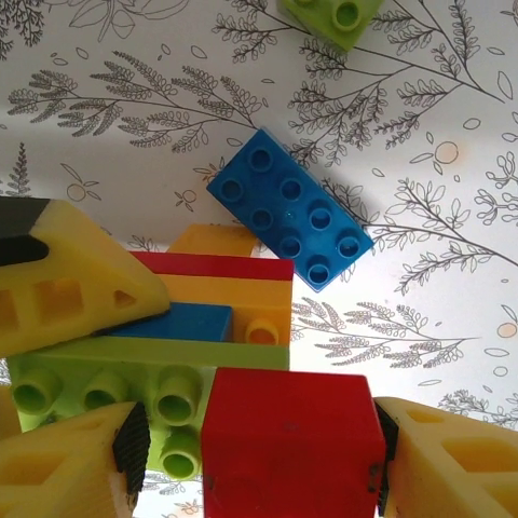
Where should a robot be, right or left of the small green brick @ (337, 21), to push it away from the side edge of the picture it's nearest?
Right

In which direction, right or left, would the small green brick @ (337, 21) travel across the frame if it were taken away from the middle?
Right

